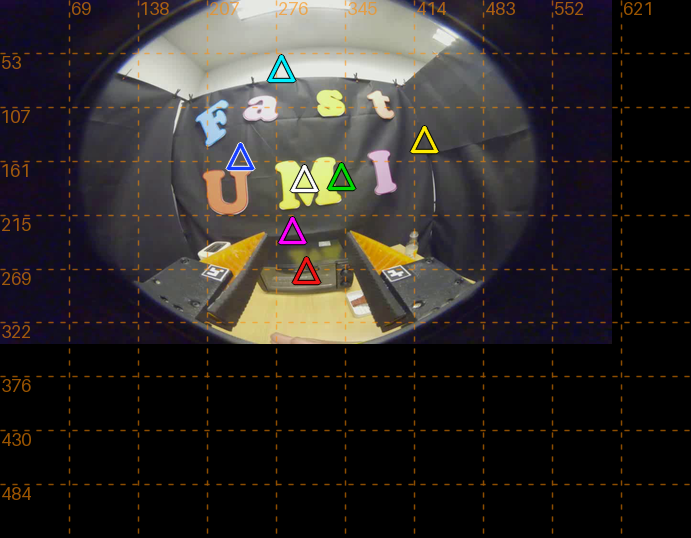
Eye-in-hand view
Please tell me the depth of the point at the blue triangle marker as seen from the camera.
83.1 cm.
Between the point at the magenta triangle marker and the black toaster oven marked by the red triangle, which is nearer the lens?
The black toaster oven marked by the red triangle.
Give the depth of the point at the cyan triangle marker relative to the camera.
129.1 cm.
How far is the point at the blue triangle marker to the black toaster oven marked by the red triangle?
75.2 cm.
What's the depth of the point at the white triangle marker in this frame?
85.1 cm.
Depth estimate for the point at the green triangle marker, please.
86.6 cm.
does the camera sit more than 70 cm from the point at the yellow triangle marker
Yes.
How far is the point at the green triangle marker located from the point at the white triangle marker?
20.9 cm.
